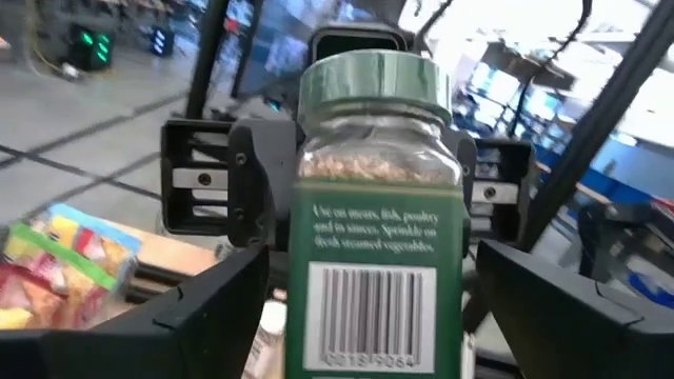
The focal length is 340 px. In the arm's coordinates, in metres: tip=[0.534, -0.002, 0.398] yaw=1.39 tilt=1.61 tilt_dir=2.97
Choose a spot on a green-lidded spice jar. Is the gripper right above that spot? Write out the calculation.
Green-lidded spice jar: pixel (371, 200)
Where the gripper would land: (371, 252)
Offset right in the image ≈ -0.011 m
Offset up in the image ≈ -0.021 m (as if seen from straight overhead; perspective puts the point's pixel above the landing spot)
Image right, in the arm's axes = (cos(yaw), sin(yaw)) = (cos(1.39), sin(1.39)) = (0.180, 0.984)
Image up, in the arm's axes = (-sin(yaw), cos(yaw)) = (-0.984, 0.180)
Move = offset right × image right + offset up × image up = -0.011 × (0.180, 0.984) + (-0.021) × (-0.984, 0.180) = (0.019, -0.015) m
New position = tip + move = (0.534, -0.002) + (0.019, -0.015) = (0.553, -0.017) m
Distance to move = √(0.019² + (-0.015)²) = 0.024 m
Lined up (within 0.02 m)? 0.024 ≥ 0.02, so no
